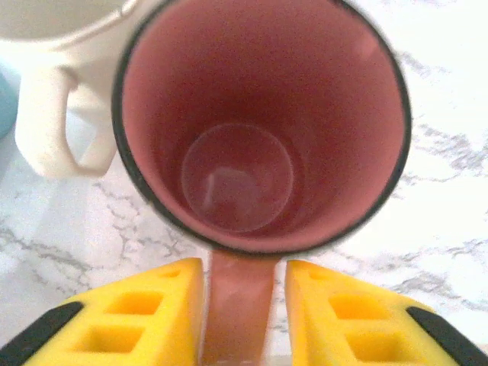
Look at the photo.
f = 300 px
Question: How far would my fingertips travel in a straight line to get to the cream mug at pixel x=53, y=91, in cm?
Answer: approximately 9.1 centimetres

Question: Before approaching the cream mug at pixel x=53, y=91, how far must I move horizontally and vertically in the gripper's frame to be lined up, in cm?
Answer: left by 6.8 centimetres / up by 4.9 centimetres

